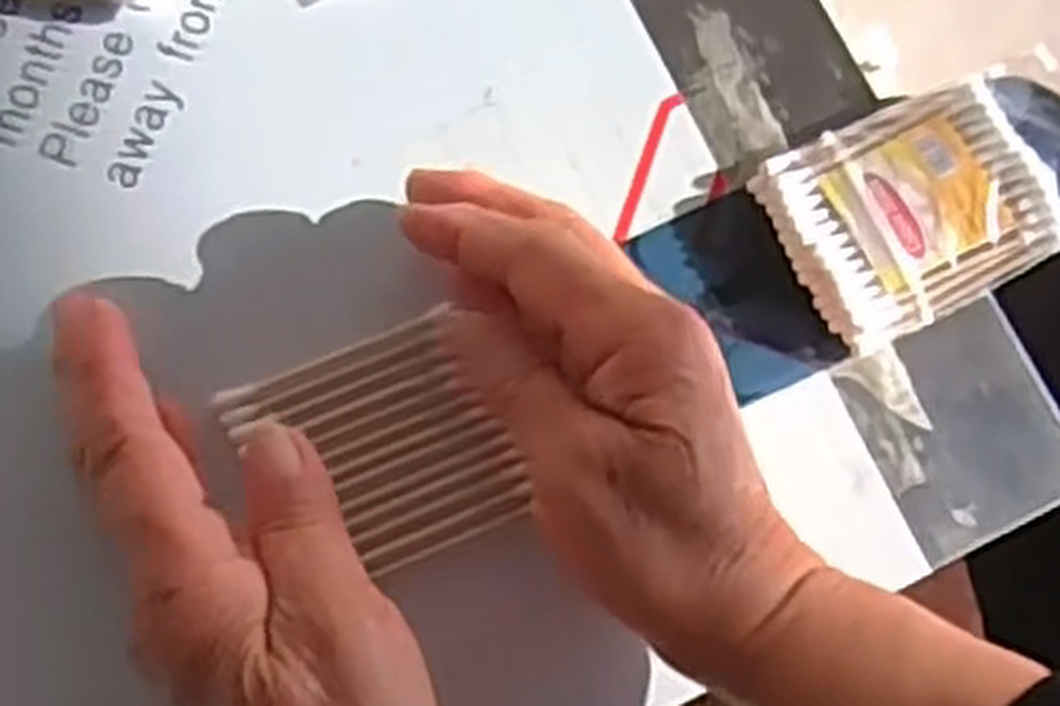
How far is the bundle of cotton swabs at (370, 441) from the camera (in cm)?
37.1
